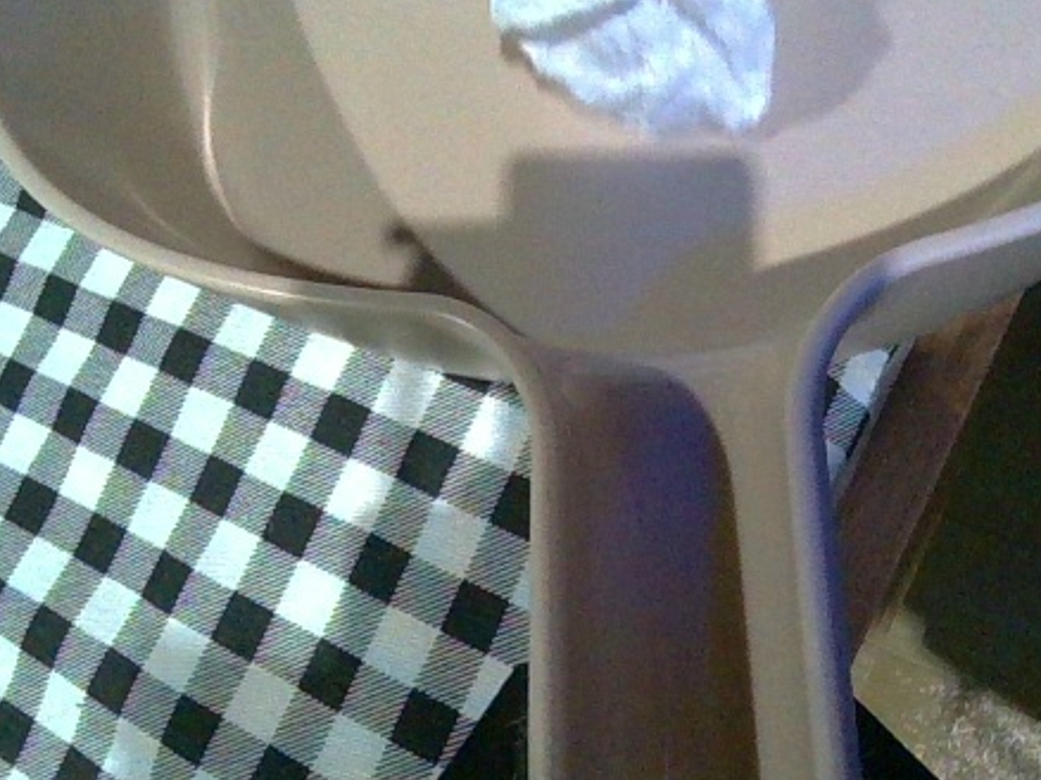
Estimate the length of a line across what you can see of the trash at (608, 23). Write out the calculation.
Real size ≈ 5.2 cm
Edge pixels: (497, 23), (773, 23)
Apparent size = 773 - 497 = 276 px
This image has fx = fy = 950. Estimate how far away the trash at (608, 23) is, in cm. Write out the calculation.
Depth = focal length × real size / apparent size = 950 × 5.2 / 276 = 17.9 cm
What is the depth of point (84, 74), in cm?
16.8
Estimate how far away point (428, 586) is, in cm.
17.7
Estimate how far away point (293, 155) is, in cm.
18.8
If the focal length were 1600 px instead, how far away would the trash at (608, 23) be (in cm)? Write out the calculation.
Depth = focal length × real size / apparent size = 1600 × 5.2 / 276 = 30.1 cm
